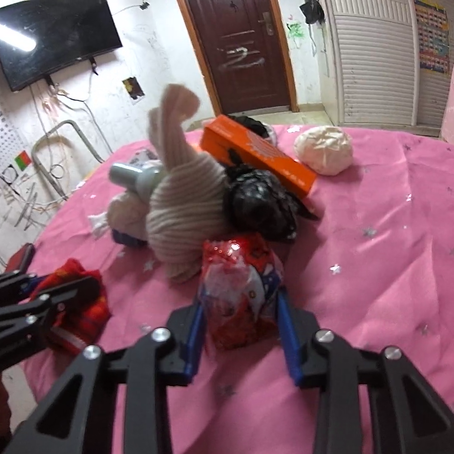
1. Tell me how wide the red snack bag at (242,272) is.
4.1 cm
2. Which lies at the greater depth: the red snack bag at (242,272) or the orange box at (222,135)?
the orange box
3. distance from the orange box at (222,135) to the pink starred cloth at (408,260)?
15.5 cm
